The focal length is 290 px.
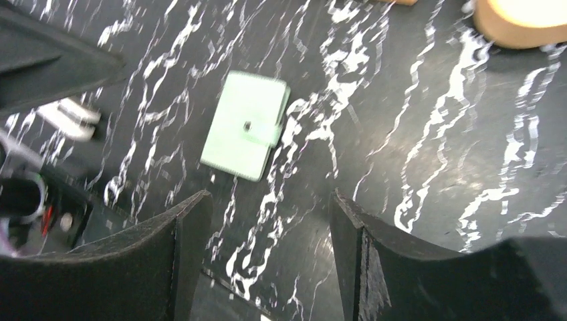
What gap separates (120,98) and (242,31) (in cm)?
19.5

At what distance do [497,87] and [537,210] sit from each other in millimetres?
108

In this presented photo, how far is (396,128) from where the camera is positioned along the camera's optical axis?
0.275 m

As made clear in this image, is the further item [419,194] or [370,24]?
[370,24]

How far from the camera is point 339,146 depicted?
29.0 cm

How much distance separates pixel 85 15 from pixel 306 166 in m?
0.420

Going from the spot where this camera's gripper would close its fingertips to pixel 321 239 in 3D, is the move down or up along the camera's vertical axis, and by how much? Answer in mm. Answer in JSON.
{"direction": "down", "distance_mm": 58}

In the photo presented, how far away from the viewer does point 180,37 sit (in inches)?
14.63

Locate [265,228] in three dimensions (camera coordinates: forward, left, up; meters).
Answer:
(0.307, 0.019, -0.069)

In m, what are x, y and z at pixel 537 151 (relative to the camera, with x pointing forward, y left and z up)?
(0.236, -0.209, 0.010)

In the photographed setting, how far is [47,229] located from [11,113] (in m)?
0.329

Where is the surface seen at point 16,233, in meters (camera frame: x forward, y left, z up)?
(0.439, 0.409, -0.107)

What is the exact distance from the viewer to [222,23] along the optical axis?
0.352 meters

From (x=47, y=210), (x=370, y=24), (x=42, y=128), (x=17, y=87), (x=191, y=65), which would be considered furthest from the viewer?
(x=42, y=128)

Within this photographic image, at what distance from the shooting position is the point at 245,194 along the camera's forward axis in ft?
1.047

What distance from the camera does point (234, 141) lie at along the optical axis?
31.2 cm

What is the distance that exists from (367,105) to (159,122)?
0.838ft

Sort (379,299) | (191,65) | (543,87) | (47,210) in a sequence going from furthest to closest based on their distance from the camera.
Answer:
(47,210) > (191,65) > (543,87) > (379,299)

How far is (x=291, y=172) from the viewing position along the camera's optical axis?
11.97 inches

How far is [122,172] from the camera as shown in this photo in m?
0.381

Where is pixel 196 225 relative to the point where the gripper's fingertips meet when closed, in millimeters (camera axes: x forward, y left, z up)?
(-27, 29, -8)

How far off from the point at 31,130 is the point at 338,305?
1.702 ft

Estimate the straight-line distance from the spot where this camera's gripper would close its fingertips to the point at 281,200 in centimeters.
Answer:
15.7

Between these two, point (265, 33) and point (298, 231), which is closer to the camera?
point (298, 231)

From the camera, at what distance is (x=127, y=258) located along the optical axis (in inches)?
2.65

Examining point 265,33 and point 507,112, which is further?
point 265,33

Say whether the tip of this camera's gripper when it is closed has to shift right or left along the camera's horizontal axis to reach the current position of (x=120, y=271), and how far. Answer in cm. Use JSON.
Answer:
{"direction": "left", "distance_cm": 2.8}
